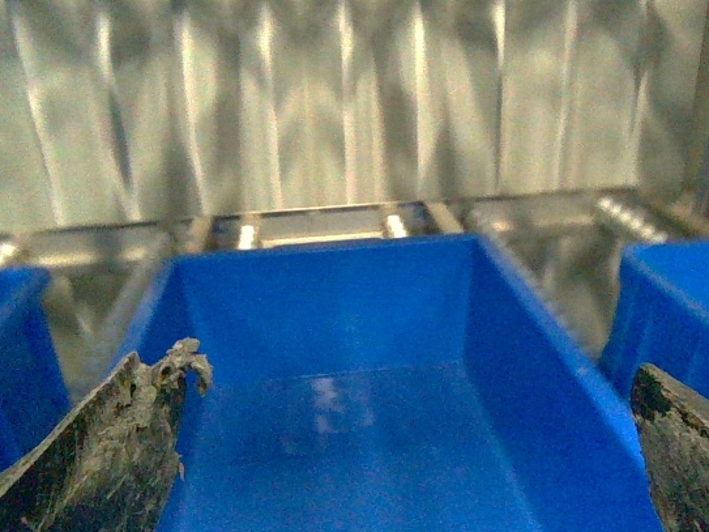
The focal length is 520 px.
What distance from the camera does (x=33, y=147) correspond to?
2.912 feet

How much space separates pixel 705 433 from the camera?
0.08m

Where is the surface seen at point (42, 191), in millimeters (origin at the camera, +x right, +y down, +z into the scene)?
(-545, -130, 911)

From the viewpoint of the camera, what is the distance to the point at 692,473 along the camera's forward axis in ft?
0.27

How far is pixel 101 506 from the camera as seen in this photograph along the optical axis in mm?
76

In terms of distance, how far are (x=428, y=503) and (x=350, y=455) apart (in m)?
0.10

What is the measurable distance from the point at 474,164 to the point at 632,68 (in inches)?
12.65

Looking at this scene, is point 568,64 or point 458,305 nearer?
point 458,305

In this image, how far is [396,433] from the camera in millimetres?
572

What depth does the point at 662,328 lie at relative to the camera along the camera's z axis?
1.459 feet

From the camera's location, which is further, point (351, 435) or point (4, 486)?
point (351, 435)

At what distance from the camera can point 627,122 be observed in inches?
36.47

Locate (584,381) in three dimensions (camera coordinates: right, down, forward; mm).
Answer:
(171, 86, 383)

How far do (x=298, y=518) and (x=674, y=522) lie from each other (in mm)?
454

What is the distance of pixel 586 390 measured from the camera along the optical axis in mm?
374

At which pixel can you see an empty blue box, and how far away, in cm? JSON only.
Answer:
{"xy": [379, 463], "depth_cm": 53.6}

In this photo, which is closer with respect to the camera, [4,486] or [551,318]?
[4,486]

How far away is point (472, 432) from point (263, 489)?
0.744 ft
